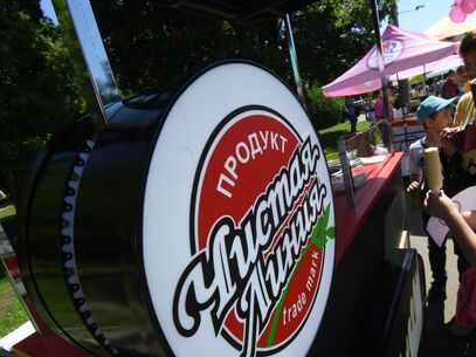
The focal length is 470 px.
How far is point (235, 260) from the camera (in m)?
1.167
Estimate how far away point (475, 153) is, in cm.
245.4
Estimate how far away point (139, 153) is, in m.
1.022
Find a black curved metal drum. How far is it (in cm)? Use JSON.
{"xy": [188, 233], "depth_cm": 107.2}
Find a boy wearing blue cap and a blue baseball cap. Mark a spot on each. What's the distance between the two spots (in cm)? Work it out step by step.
Boy wearing blue cap: at (452, 185), depth ≈ 273.0 cm
Blue baseball cap: at (432, 107), depth ≈ 280.0 cm
Gap in the image plane ≈ 47.6 cm
Depth gap = 280.0 - 273.0 = 7.0 cm
Straight-line distance = sqrt(gap in the image plane^2 + depth gap^2) = sqrt(47.6^2 + 7.0^2) = 48.1 cm
